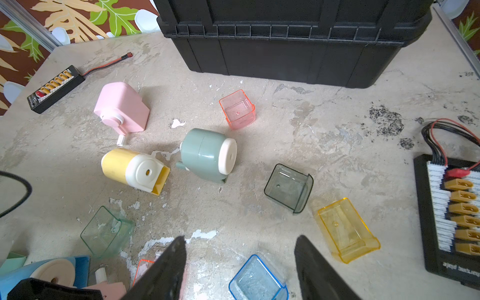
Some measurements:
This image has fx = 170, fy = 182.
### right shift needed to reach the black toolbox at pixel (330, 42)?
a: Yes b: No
a

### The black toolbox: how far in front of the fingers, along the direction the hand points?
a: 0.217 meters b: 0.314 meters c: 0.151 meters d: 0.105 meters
a

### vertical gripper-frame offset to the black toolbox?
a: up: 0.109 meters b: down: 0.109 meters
a

